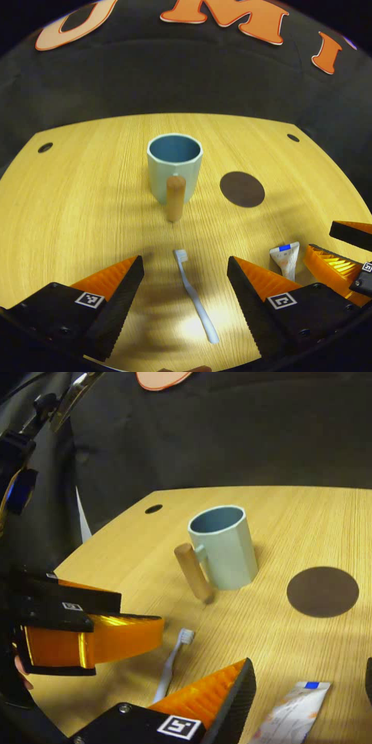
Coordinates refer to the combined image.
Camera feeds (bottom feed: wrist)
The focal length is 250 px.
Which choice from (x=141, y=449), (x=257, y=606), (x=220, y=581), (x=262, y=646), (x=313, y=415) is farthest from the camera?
(x=141, y=449)

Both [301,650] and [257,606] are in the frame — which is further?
[257,606]

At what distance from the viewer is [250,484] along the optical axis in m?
0.626

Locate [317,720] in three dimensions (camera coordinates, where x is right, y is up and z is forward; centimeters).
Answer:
(9.7, -17.4, 15.9)

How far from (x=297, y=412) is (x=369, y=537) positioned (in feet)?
1.131

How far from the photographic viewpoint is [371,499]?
0.398 meters

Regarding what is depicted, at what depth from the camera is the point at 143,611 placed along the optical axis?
37.8 cm

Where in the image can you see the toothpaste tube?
(278, 738)

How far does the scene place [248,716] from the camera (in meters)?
0.193

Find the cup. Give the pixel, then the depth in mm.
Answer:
(224,547), 297 mm

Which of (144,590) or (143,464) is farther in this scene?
(143,464)

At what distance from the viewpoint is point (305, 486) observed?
52.9cm

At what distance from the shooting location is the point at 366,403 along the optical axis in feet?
0.956

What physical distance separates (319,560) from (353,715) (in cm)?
25.0

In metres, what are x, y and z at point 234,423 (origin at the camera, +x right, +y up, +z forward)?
(0.077, 0.366, 0.516)

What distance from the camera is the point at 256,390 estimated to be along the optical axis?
41.8 cm

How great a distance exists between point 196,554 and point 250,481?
0.420m

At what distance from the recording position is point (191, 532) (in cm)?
30.5

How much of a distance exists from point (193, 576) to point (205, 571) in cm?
4.6
